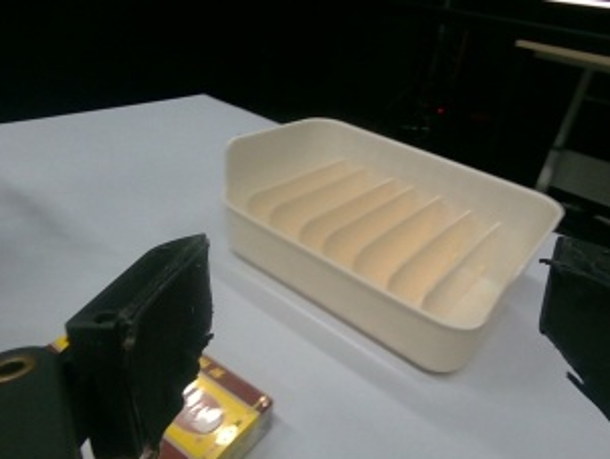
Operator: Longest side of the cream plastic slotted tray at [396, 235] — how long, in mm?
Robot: Roughly 248 mm
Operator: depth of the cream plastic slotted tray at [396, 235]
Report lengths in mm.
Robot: Roughly 324 mm
